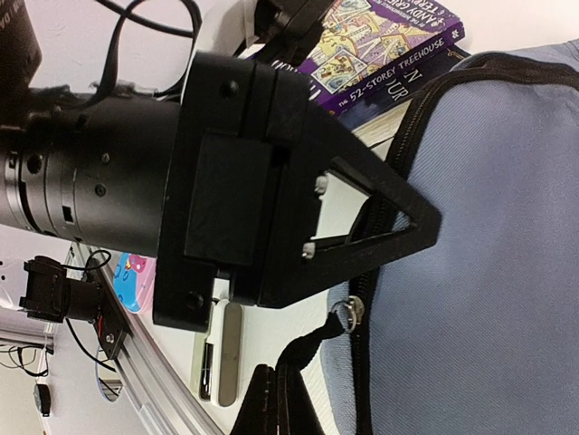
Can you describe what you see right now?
A black robot gripper is over a white tabletop beside a blue-grey fabric item with a black zip, with books and a few small items nearby and another gripper's tips at the bottom edge.
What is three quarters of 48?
36
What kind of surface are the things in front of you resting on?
They are resting on a white, table-like surface.
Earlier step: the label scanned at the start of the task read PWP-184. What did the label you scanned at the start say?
PWP-184
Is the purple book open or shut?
The purple book is shut.
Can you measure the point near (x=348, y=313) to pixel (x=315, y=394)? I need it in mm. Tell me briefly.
145 mm or so.
